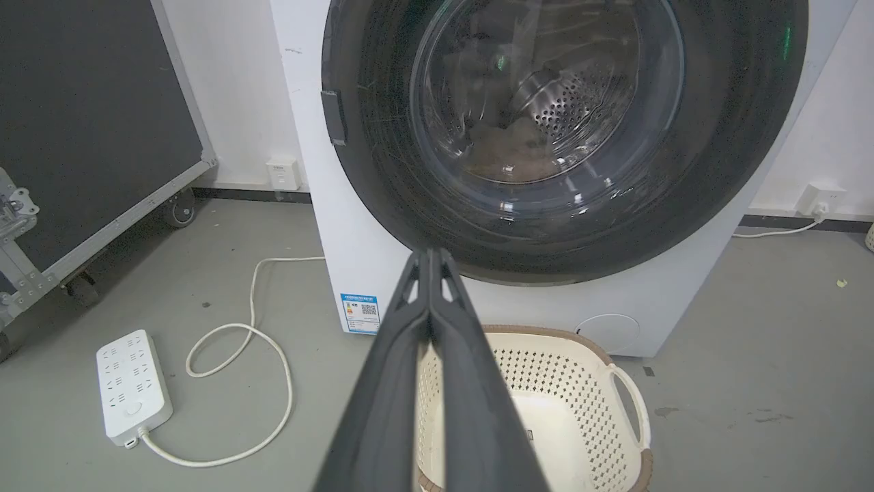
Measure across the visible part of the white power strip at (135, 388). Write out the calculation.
Physical size ~ 10.9 cm
Endpoints: (101, 398), (163, 380)
Size in pixels = sqrt((163 - 101)**2 + (398 - 380)**2) = 65 px
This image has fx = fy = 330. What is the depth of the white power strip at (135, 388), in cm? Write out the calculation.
Depth = focal length * physical size / size in pixels = 330 * 10.9 / 65 = 55.3 cm
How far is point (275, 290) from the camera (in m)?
0.834
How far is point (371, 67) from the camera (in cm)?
37.0
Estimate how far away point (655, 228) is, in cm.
41.3
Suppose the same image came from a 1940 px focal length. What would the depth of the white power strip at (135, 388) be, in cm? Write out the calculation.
Depth = focal length * physical size / size in pixels = 1940 * 10.9 / 65 = 325.3 cm
